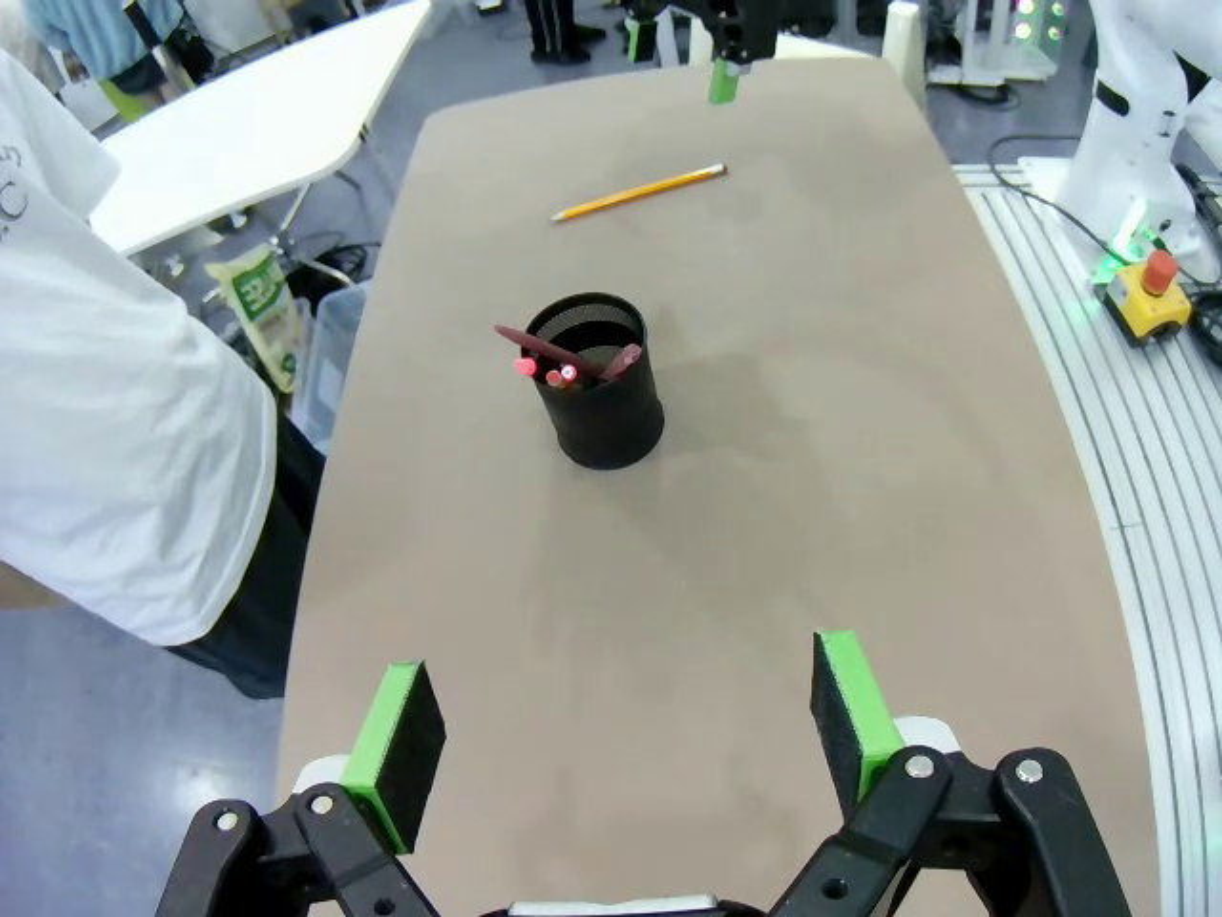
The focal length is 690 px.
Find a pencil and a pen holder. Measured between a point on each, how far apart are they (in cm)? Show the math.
Pencil: at (617, 199), depth: about 64.7 cm
Pen holder: at (608, 421), depth: about 45.6 cm
Offset in the image plane: about 23.5 cm
Depth offset = 64.7 - 45.6 = 19.1 cm
Total distance = sqrt(offset in the image plane^2 + depth offset^2) = sqrt(23.5^2 + 19.1^2) = 30.3 cm
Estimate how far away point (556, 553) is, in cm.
48.3
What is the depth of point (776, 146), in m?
0.659
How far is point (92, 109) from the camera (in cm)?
302.8
